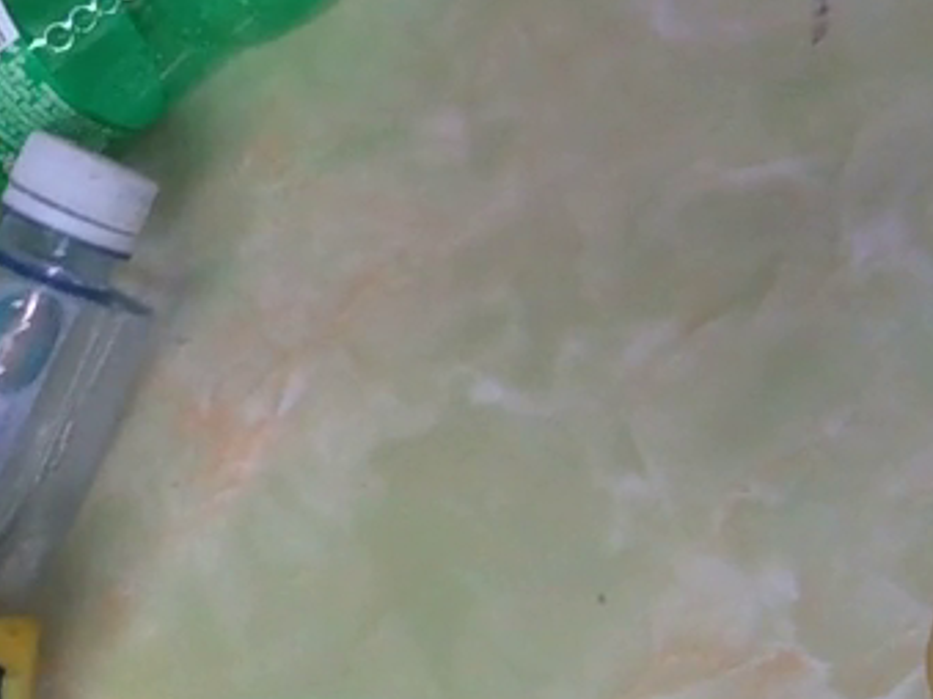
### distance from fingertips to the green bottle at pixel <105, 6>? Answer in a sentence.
The fingertips are 178 millimetres from the green bottle at pixel <105, 6>.

